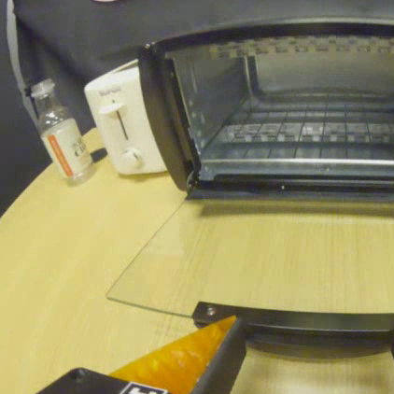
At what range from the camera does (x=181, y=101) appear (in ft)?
0.897

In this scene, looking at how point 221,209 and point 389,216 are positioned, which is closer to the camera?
point 389,216

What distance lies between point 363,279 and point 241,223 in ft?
0.453

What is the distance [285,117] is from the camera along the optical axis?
1.202 ft

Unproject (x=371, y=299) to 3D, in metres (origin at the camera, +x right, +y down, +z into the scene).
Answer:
(0.127, 0.092, 0.188)

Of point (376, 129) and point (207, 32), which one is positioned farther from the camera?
point (376, 129)

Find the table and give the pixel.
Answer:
(24, 285)

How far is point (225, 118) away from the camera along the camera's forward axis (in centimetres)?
36.5

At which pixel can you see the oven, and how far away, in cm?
[331,112], 35.5 cm

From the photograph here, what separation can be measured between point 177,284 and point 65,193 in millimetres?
316

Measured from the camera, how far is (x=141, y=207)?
0.379m

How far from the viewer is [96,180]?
18.90 inches

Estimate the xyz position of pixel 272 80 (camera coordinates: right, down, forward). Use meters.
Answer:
(0.101, -0.206, 0.423)

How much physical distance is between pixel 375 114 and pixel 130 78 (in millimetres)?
316

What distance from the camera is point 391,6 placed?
36.2 cm

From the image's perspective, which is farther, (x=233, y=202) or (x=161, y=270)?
(x=233, y=202)

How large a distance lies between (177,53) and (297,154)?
6.72 inches

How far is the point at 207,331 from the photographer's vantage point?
0.451 ft

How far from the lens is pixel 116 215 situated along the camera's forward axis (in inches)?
15.02
